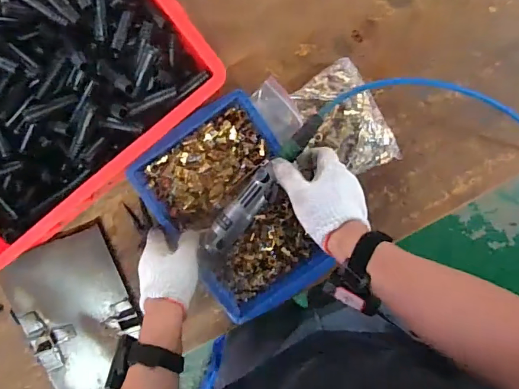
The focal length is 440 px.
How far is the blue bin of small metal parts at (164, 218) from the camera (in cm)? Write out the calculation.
Opposite edges: (176, 124), (288, 299)
True size: about 31.7 cm
Size in pixels = sqrt((288 - 176)^2 + (299 - 124)^2) = 208 px
Distance = focal length * true size / size in pixels = 440 * 31.7 / 208 = 67.1 cm
